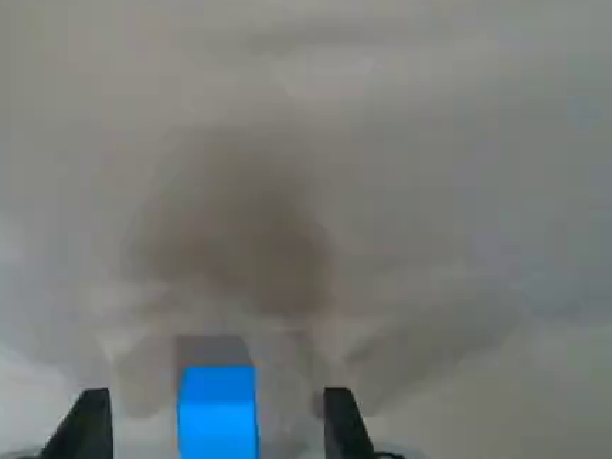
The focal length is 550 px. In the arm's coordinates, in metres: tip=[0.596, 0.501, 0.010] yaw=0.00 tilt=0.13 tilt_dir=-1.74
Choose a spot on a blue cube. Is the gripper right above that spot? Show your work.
Blue cube: at (218, 451)
Spot straight below the gripper: (221, 404)
Offset right in the picture ≈ 0.001 m
Offset up in the picture ≈ -0.001 m
Picture right, in the arm's axes = (cos(yaw), sin(yaw)) = (cos(0.00), sin(0.00)) = (1.000, 0.000)
Picture up, in the arm's axes = (-sin(yaw), cos(yaw)) = (0.000, 1.000)
Move = offset right × picture right + offset up × picture up = 0.001 × (1.000, 0.000) + (-0.001) × (0.000, 1.000) = (0.001, -0.001) m
Goal = tip + move = (0.596, 0.501) + (0.001, -0.001) = (0.597, 0.500) m
Length of the move = √(0.001² + (-0.001)²) = 0.001 m
Lined up (within 0.02 m)? 0.001 < 0.02, so yes
